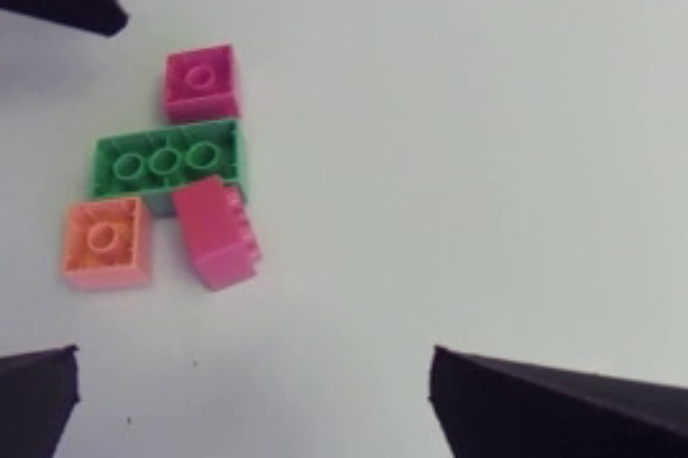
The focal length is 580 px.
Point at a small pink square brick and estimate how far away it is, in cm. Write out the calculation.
Location: (200, 72)
Edges: (165, 89), (236, 80)
Apparent span = √((236 - 165)² + (89 - 80)²) = 72 px
Actual span ≈ 3.3 cm
Depth = focal length · actual span / apparent span = 580 · 3.3 / 72 = 26.6 cm
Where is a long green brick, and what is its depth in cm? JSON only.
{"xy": [149, 162], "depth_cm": 25.5}
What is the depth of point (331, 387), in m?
0.204
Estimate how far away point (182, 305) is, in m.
0.229
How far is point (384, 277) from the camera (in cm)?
22.0
